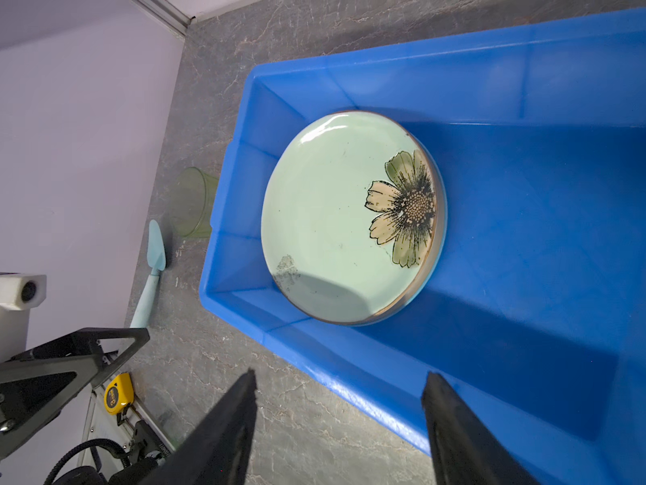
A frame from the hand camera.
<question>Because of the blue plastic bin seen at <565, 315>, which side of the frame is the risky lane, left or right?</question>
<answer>right</answer>
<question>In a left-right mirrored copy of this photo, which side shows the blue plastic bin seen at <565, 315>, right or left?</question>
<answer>left</answer>
